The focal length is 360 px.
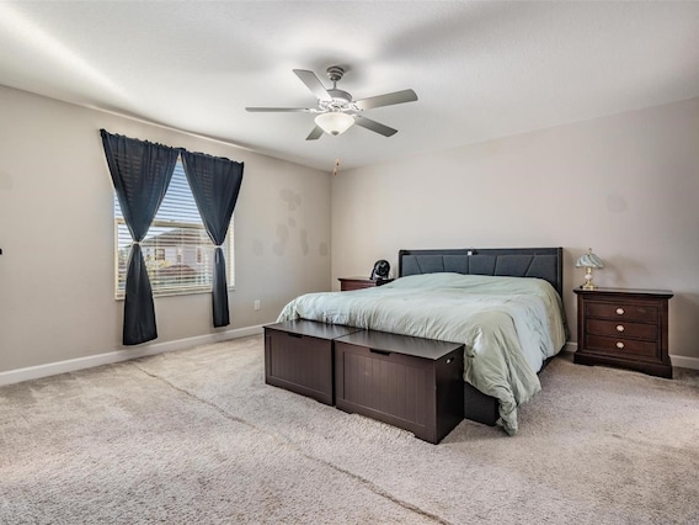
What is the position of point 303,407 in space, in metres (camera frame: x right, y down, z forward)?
(-0.32, 1.03, 2.61)

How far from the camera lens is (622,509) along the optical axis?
147 cm

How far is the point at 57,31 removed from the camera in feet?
7.93

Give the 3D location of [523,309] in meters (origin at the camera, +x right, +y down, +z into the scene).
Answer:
(1.36, 0.37, 2.78)

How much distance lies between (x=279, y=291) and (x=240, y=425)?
3191 mm

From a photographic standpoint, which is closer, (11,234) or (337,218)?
(11,234)

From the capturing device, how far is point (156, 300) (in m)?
4.15

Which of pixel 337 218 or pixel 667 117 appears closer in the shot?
pixel 667 117

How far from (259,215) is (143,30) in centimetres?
289

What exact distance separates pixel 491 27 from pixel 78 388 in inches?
161

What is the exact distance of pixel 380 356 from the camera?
2.32 meters

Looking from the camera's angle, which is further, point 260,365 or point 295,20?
point 260,365

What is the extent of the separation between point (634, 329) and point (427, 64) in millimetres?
2881

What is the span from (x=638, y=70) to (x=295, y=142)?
11.3ft

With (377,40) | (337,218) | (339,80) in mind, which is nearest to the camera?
(377,40)

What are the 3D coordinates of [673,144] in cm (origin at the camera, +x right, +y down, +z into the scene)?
(308, -112, 333)

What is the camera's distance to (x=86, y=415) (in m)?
2.57

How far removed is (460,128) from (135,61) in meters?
3.12

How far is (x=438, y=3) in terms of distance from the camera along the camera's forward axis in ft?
6.82

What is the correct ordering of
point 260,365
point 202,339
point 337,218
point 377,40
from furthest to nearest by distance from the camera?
point 337,218 → point 202,339 → point 260,365 → point 377,40

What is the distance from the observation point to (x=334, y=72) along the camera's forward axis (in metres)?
2.78

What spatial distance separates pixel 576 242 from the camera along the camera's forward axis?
152 inches

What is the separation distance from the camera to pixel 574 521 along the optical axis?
1.41m
